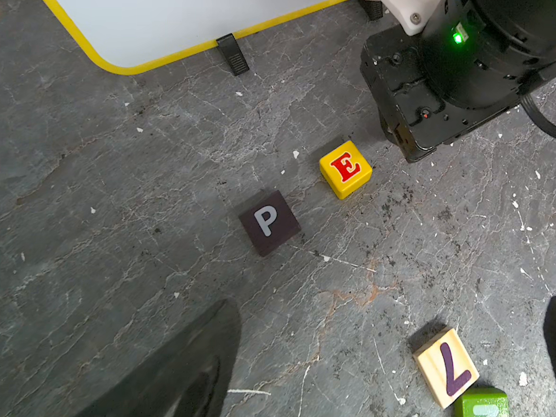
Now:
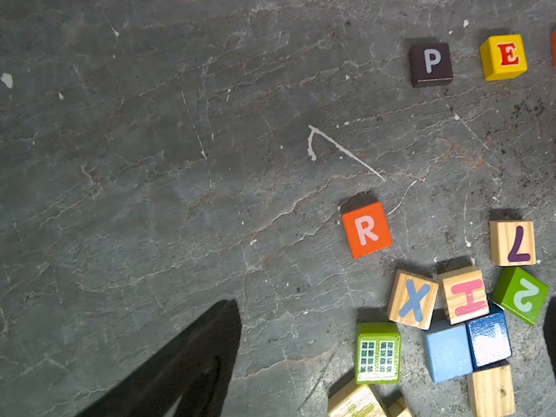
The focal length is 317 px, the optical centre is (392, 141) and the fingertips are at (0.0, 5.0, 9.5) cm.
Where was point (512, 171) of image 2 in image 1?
[411, 279]
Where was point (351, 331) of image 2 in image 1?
out of view
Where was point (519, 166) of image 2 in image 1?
[416, 268]
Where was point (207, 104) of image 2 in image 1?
out of view
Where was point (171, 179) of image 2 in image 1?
out of view
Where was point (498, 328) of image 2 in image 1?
out of view
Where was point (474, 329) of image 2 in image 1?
out of view
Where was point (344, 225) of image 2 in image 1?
out of view
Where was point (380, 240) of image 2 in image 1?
out of view
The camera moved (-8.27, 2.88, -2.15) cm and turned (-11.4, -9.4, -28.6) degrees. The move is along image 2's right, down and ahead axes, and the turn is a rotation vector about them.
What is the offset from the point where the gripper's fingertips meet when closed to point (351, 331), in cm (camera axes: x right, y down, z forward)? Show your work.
Match in image 1: out of view, so can't triangulate
Depth by eye ~ 22.3 cm
Right of the camera ~ -2.9 cm
Down from the camera ~ 12.6 cm
Offset = (right, down, depth) - fingertips = (-2.9, 12.6, 22.3) - (0.0, 5.0, 9.5) = (-2.9, 7.6, 12.8) cm
Would the fingertips close on that exact spot? no
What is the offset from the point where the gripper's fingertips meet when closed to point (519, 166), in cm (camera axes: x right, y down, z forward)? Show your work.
Match in image 1: (416, 268)
Lens distortion: small
Without the rotation = (416, 268) rotated by (11.4, 9.4, 28.6) degrees = (418, 211)
Disparity in x = 418 - 519 = -101 px
Pixels from centre = 418 - 392 = 26 px
Depth = (focal length * move right - pixels from centre * move ahead) / disparity = (317 * (-8.27) - 26 * (-2.15)) / (-101) = (-2621.59 - (-55.9)) / (-101) = -2565.69 / (-101) = 25.4 cm
Right of the camera = (x - centre x) * depth / focal length = (519 - 392) * 25.4 / 317 = 10.2 cm
Down from the camera = (y - centre y) * depth / focal length = (166 - 141) * 25.4 / 317 = 2.0 cm
Offset = (right, down, depth) - fingertips = (10.2, 2.0, 25.4) - (0.0, 5.0, 9.5) = (10.2, -3.0, 15.9) cm
Would the fingertips close on that exact spot? no
